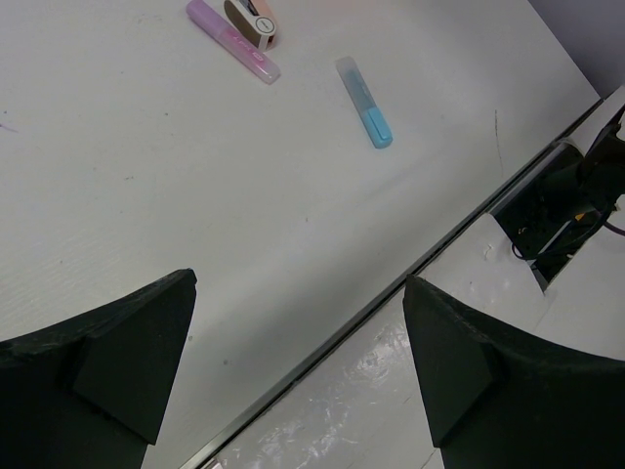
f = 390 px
Query: Guess how far pixel (x=561, y=94) is from the lens.
A. 294 millimetres B. 815 millimetres C. 580 millimetres D. 413 millimetres
Result: C
Query: Compute the depth of pixel (x=349, y=317) in camera coordinates.
A. 395 millimetres B. 265 millimetres
Result: A
Query: please estimate depth for pixel (x=68, y=212)
A. 337 millimetres B. 541 millimetres
Result: A
Query: what is distance of pixel (x=125, y=264) to the camera
A. 2174 millimetres B. 1173 millimetres C. 633 millimetres D. 341 millimetres
Result: D
Query: When you look at this photo, can you tell me which of the two, pixel (x=386, y=82) or pixel (x=262, y=359), is positioned farther away from the camera that took it?
A. pixel (x=386, y=82) B. pixel (x=262, y=359)
Result: A
Query: is pixel (x=240, y=172) closer than 700 millimetres to the camera
A. Yes B. No
Result: A
